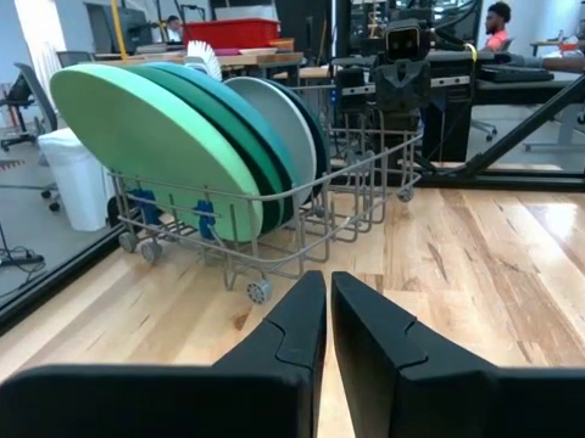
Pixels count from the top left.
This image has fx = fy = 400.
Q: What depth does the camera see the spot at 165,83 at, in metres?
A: About 0.345 metres from the camera.
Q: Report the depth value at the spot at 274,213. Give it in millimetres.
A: 400 millimetres.
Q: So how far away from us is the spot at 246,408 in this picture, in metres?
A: That's 0.036 metres.
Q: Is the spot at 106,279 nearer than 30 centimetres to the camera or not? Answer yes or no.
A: no
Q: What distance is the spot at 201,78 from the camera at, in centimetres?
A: 35.7 centimetres or so.
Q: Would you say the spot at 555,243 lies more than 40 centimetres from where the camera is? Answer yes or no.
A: yes
